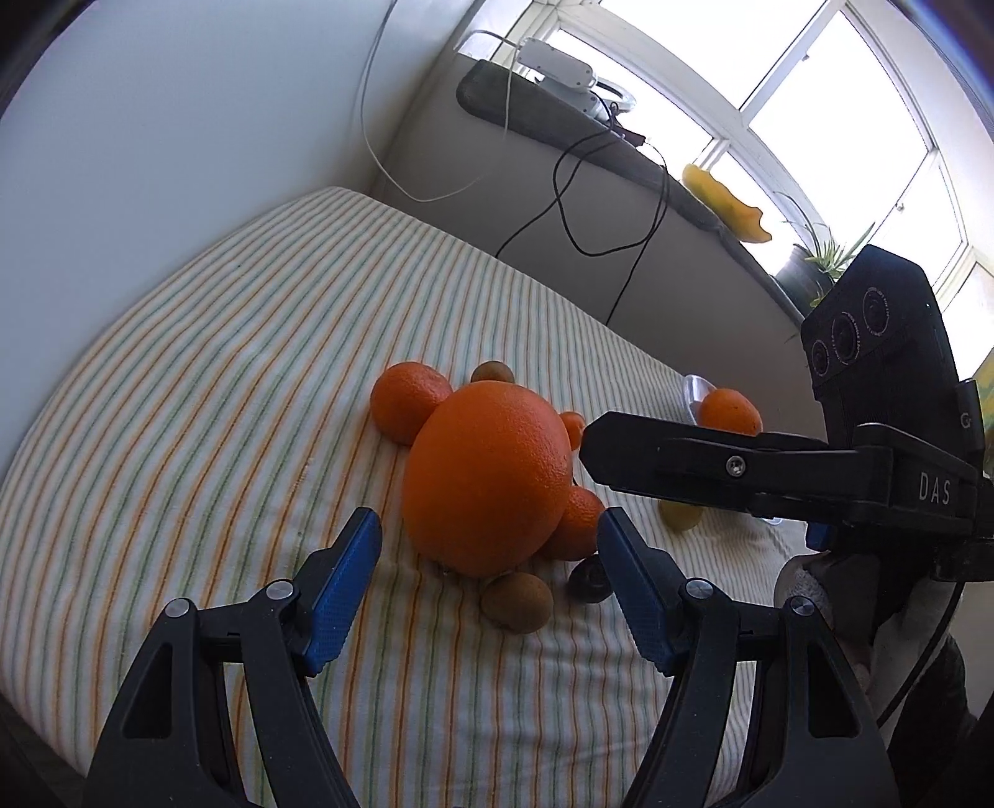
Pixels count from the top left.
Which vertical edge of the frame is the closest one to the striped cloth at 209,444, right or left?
left
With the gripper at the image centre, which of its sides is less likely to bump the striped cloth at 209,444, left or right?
right
